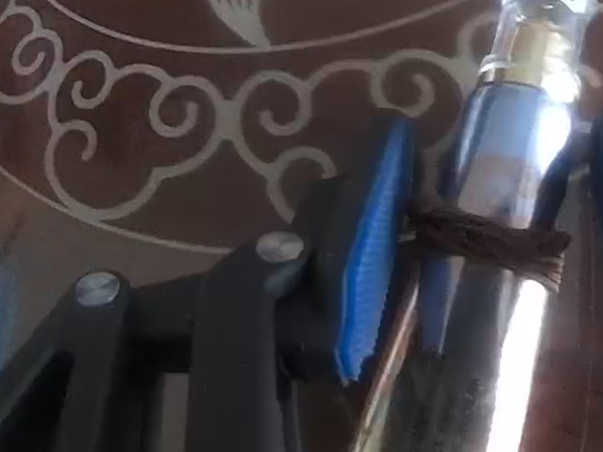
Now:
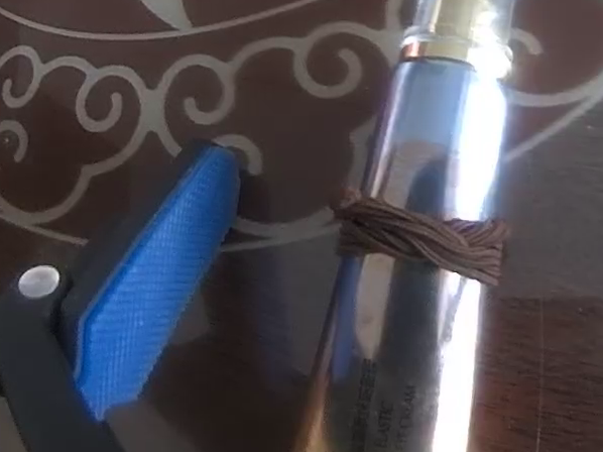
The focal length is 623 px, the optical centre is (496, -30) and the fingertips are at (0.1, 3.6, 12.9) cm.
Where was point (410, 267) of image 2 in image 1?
[480, 270]
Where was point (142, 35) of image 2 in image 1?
[219, 49]
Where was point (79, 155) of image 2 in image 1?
[150, 158]
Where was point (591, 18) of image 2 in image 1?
out of view
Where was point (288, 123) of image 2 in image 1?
[363, 139]
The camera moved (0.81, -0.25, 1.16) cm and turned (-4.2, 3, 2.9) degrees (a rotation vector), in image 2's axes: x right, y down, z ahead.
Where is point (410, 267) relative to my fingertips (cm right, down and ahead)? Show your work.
In image 1: (480, 270)
Lens distortion: too large to triangulate
Depth ≈ 8.4 cm
Right of the camera ≈ -1.3 cm
Down from the camera ≈ 4.4 cm
Offset = (right, down, depth) - fingertips = (-1.3, 4.4, 8.4) - (0.1, 3.6, 12.9) = (-1.4, 0.8, -4.5) cm
If I closed now, would that point be between the fingertips? maybe
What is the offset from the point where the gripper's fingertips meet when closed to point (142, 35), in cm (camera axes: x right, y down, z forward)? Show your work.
In image 1: (219, 49)
Lens distortion: too large to triangulate
Depth ≈ 13.0 cm
Right of the camera ≈ -8.4 cm
Down from the camera ≈ 1.6 cm
Offset = (right, down, depth) - fingertips = (-8.4, 1.6, 13.0) - (0.1, 3.6, 12.9) = (-8.5, -2.0, 0.1) cm
If I closed now, would that point be between the fingertips? no
